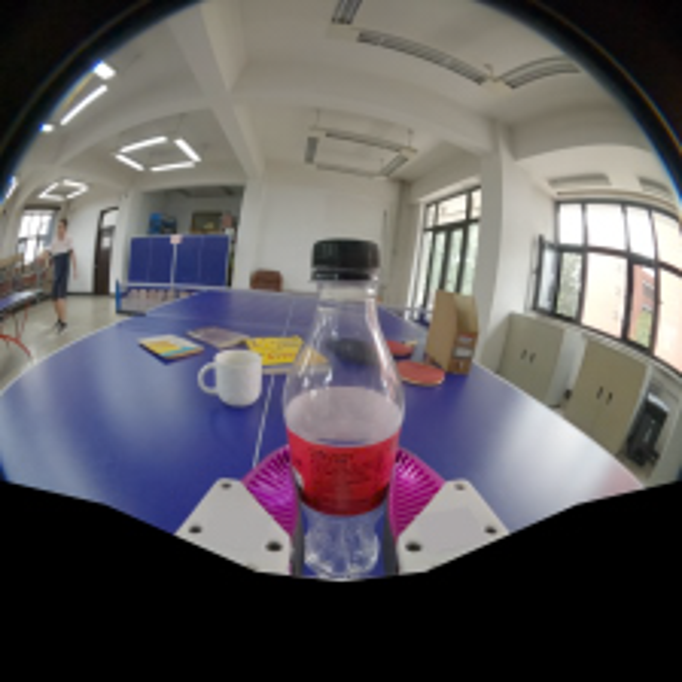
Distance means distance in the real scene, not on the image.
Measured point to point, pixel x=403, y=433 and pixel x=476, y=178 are 15 ft apart.
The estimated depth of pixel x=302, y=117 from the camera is 10 ft.
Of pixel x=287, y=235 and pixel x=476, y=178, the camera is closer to pixel x=476, y=178.
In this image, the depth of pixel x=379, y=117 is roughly 8 ft.
